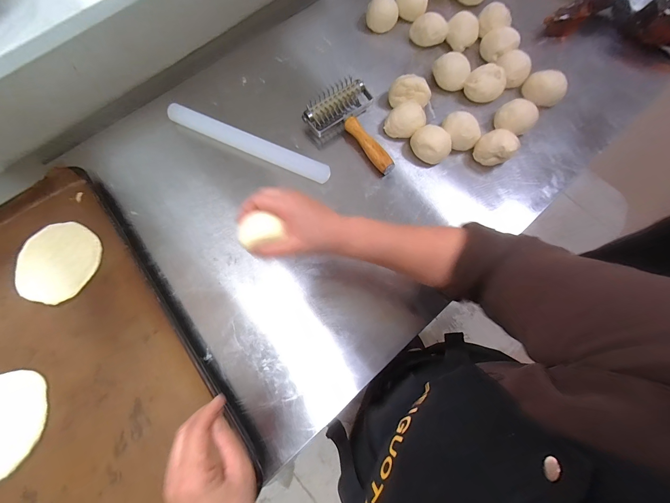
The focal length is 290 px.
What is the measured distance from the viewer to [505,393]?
0.21 metres

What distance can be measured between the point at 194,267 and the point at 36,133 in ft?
1.43

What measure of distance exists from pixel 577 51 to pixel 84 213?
3.265 ft

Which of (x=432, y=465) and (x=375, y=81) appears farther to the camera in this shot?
(x=375, y=81)

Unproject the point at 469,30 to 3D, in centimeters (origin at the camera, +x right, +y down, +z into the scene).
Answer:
(26.1, -42.7, 56.8)

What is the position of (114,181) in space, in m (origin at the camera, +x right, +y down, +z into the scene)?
(-0.397, -0.127, 0.529)

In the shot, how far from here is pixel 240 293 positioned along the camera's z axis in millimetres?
461

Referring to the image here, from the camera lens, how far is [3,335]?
458 mm

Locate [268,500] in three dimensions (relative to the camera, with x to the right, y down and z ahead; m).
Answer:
(-0.263, 0.982, 1.156)

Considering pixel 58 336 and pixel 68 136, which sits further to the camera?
pixel 68 136

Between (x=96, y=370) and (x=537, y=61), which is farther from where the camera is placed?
(x=537, y=61)

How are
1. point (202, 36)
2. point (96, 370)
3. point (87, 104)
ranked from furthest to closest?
point (202, 36) → point (87, 104) → point (96, 370)

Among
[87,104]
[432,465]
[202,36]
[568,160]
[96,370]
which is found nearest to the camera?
[432,465]

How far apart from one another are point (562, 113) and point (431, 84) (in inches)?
9.75

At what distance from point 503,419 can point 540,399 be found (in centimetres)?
2.9

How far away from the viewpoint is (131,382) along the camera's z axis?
42.6cm

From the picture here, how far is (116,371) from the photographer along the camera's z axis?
0.43 m

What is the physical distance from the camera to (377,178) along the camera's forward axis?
1.701 ft

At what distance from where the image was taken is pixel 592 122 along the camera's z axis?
0.57 metres

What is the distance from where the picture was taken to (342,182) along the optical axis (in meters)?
0.53

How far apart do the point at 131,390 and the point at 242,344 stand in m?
0.17

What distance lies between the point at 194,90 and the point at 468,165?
1.803 feet

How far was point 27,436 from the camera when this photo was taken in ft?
1.35
